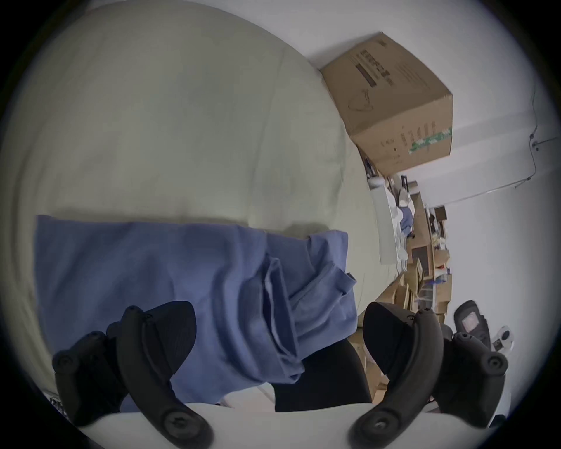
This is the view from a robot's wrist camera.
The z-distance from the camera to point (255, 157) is 0.215 m.
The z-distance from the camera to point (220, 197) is 0.170 m.
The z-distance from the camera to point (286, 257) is 0.188 m.
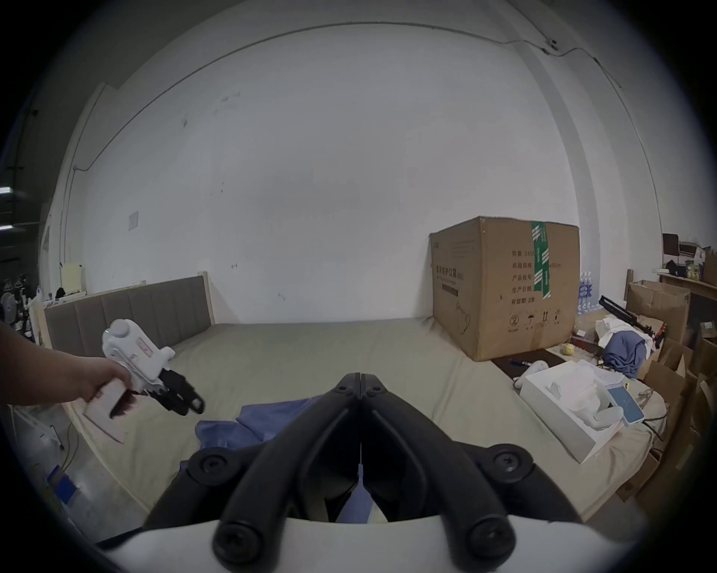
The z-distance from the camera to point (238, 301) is 1.293 m.
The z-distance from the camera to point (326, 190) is 1.174 m.
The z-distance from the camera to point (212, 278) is 1.280 m.
